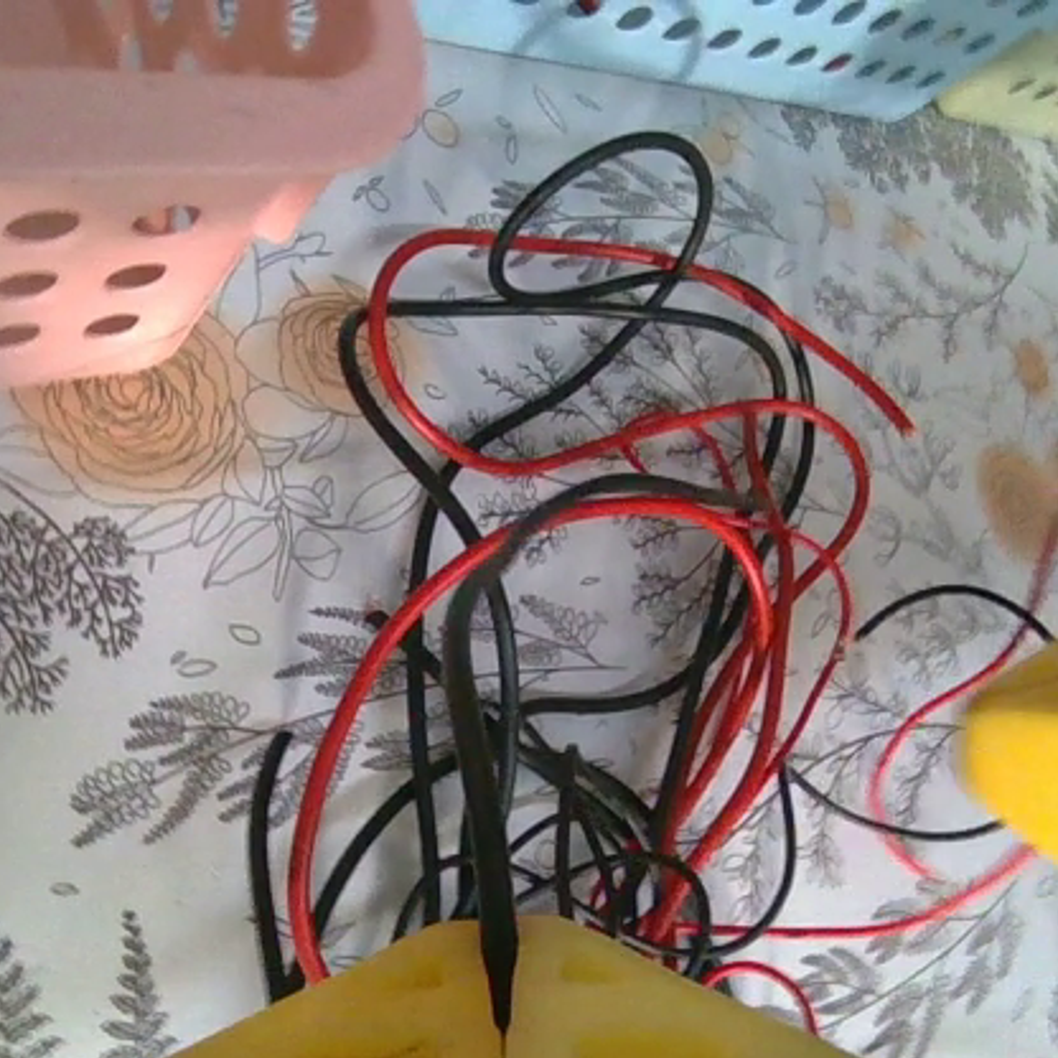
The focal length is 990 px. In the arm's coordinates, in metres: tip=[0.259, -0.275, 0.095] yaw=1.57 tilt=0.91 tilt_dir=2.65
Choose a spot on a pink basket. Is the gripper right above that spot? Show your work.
Pink basket: pixel (24, 209)
Where the gripper would land: (251, 961)
Error right in the picture ≈ -0.050 m
Error up in the picture ≈ 0.079 m
Picture right, in the arm's axes = (cos(yaw), sin(yaw)) = (cos(1.57), sin(1.57)) = (0.001, 1.000)
Picture up, in the arm's axes = (-sin(yaw), cos(yaw)) = (-1.000, 0.001)
Move = error right × picture right + error up × picture up = -0.050 × (0.001, 1.000) + 0.079 × (-1.000, 0.001) = (-0.079, -0.050) m
New position = tip + move = (0.259, -0.275) + (-0.079, -0.050) = (0.180, -0.325) m
Length of the move = √((-0.079)² + (-0.050)²) = 0.093 m
Lined up (within 0.02 m)? 0.093 ≥ 0.02, so no
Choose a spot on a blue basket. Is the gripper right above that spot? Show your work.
Blue basket: pixel (853, 57)
Where the gripper would land: (251, 961)
Error right in the picture ≈ 0.139 m
Error up in the picture ≈ 0.227 m
Picture right, in the arm's axes = (cos(yaw), sin(yaw)) = (cos(1.57), sin(1.57)) = (0.001, 1.000)
Picture up, in the arm's axes = (-sin(yaw), cos(yaw)) = (-1.000, 0.001)
Move = error right × picture right + error up × picture up = 0.139 × (0.001, 1.000) + 0.227 × (-1.000, 0.001) = (-0.227, 0.139) m
New position = tip + move = (0.259, -0.275) + (-0.227, 0.139) = (0.032, -0.136) m
Length of the move = √((-0.227)² + 0.139²) = 0.266 m
Lined up (within 0.02 m)? 0.266 ≥ 0.02, so no
